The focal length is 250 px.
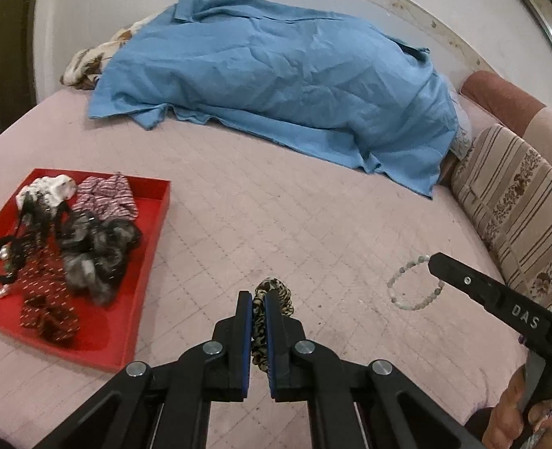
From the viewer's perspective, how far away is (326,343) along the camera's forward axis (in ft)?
0.791

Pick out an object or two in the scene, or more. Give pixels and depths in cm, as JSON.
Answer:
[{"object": "shallow red cardboard tray", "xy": [114, 325], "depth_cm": 18.0}, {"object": "quilted pink bed", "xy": [261, 212], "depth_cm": 35.9}]

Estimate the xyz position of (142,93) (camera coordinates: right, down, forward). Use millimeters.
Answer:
(-304, -311, 456)

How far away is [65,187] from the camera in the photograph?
9.32 inches

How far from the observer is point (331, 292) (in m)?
0.296

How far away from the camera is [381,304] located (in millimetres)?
304

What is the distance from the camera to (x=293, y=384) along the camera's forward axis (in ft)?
0.212

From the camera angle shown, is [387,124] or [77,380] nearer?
[77,380]

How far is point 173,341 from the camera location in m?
0.195

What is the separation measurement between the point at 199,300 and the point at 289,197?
230mm

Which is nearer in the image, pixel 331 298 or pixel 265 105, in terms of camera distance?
pixel 331 298

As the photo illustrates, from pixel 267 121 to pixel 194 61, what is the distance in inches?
9.02

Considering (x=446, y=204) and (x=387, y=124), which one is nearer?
(x=387, y=124)

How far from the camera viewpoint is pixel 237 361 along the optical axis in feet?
0.237

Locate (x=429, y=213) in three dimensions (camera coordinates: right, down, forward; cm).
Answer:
(39.0, -3.0, 54.0)

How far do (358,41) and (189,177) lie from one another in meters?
0.564

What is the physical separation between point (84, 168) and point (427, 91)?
833 mm

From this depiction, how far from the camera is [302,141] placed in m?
0.556
